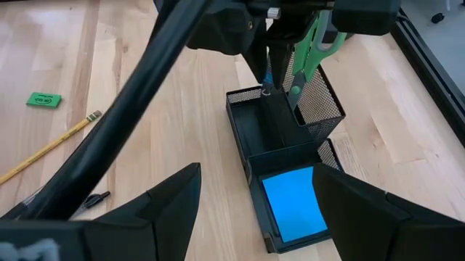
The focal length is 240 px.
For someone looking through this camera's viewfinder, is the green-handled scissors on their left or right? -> right
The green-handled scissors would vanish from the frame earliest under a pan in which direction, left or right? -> left
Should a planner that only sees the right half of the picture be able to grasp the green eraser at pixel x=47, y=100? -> no
